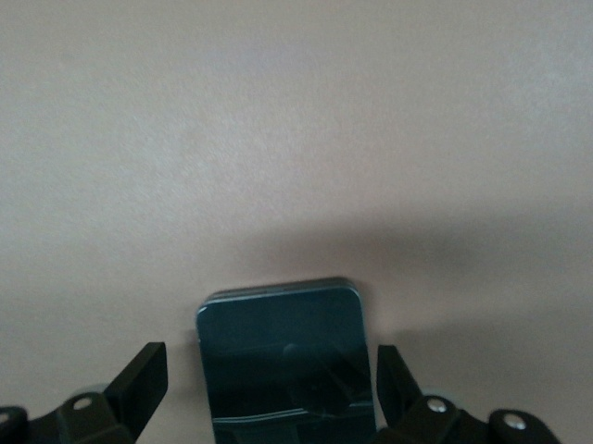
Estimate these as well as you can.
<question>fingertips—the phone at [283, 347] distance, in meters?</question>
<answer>around 0.009 meters</answer>
